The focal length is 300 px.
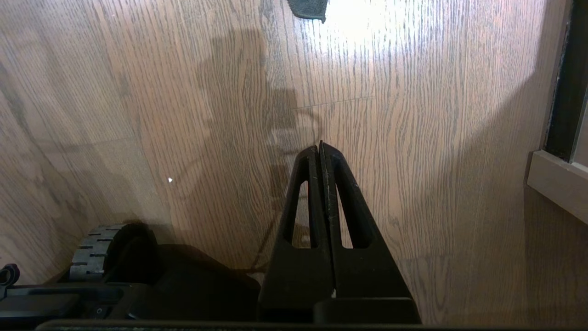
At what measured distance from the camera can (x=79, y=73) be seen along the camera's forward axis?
1.424 feet

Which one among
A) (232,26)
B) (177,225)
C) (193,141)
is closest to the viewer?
(232,26)

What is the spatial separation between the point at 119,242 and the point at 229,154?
0.715 feet

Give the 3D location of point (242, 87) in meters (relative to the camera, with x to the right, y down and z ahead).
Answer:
(-0.071, -0.109, 0.436)

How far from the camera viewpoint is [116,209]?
524mm

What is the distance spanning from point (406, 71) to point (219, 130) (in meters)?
0.293

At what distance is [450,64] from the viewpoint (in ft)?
1.373

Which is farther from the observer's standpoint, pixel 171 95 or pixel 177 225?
pixel 177 225

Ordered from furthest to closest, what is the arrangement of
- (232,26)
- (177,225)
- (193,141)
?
(177,225), (193,141), (232,26)

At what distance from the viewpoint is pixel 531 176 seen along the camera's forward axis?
1.514 feet

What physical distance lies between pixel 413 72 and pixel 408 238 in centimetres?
29.2

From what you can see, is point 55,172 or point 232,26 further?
point 55,172

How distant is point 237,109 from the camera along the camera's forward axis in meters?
0.448

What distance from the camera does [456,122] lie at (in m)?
0.449

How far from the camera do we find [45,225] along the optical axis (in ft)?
1.779

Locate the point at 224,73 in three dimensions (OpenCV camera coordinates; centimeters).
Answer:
(-9.5, -12.7, 42.9)

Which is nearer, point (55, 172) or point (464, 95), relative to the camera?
point (464, 95)

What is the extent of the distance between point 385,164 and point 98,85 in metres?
0.459

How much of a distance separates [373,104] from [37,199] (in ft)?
1.972

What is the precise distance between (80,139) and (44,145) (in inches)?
2.53

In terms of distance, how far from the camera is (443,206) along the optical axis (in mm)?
506

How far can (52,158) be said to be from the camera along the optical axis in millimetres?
489

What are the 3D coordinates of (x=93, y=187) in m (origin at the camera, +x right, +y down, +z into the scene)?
(-0.341, 0.045, 0.507)
